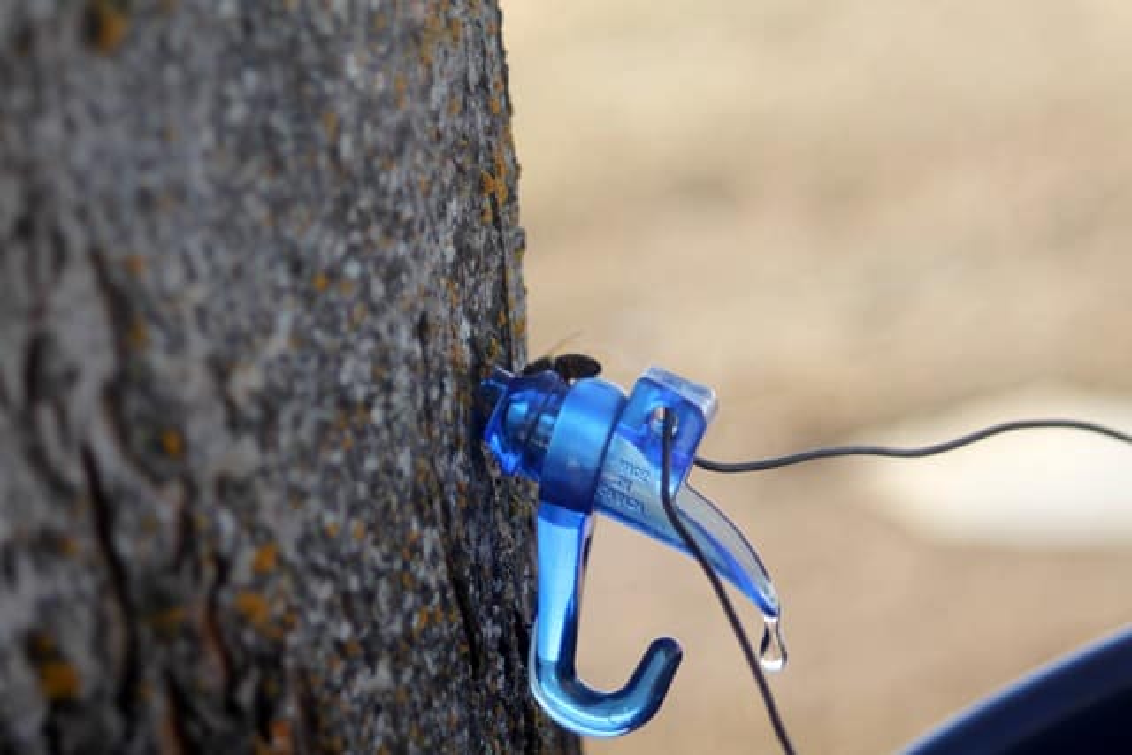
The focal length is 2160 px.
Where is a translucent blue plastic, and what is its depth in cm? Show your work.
Position in the image: (623, 488)
Opposite edges: (595, 379), (623, 732)
Span in the image = √((623 − 595)² + (732 − 379)²) = 354 px
Actual span ≈ 6.0 cm
Distance = focal length × actual span / span in the image = 2160 × 6.0 / 354 = 36.6 cm
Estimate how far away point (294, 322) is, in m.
0.331
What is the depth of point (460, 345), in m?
0.370
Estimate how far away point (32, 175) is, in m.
0.300
